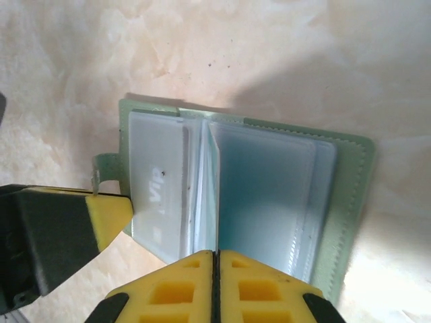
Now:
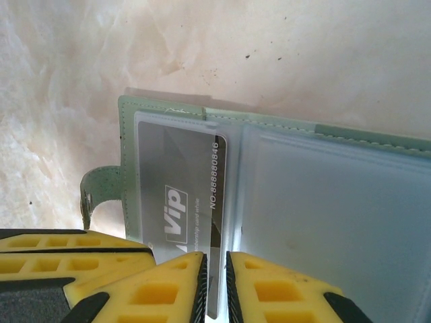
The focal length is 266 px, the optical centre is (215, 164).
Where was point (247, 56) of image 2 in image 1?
[209, 65]
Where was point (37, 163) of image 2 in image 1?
[49, 153]
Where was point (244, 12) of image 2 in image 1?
[208, 35]
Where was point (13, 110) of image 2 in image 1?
[31, 108]
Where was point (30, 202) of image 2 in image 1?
hidden
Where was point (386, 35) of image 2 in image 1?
[285, 52]
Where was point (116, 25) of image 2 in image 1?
[122, 41]
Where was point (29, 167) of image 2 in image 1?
[42, 156]
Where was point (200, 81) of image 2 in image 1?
[179, 82]
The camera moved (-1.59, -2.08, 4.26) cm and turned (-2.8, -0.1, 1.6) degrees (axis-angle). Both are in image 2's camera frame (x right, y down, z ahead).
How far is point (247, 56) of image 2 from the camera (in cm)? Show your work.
Match in image 1: (209, 65)
Lens distortion: small
With the camera's turn undone = (209, 65) rotated by (2.8, 0.1, -1.6) degrees = (206, 50)
Shift in x = 206 - 247 = -41 px
Pixels from centre = 206 - 215 = -9 px
Depth = (focal length * move right - pixels from centre * move ahead) / shift = (266 * (-1.59) - (-9) * 4.26) / (-41) = (-422.94 - (-38.34)) / (-41) = -384.6 / (-41) = 9.4 cm
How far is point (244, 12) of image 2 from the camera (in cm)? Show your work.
Match in image 1: (208, 35)
Lens distortion: small
With the camera's turn undone = (208, 35) rotated by (2.8, 0.1, -1.6) degrees = (204, 19)
Shift in x = 204 - 244 = -40 px
Pixels from centre = 204 - 215 = -11 px
Depth = (focal length * move right - pixels from centre * move ahead) / shift = (266 * (-1.59) - (-11) * 4.26) / (-40) = (-422.94 - (-46.86)) / (-40) = -376.08 / (-40) = 9.4 cm
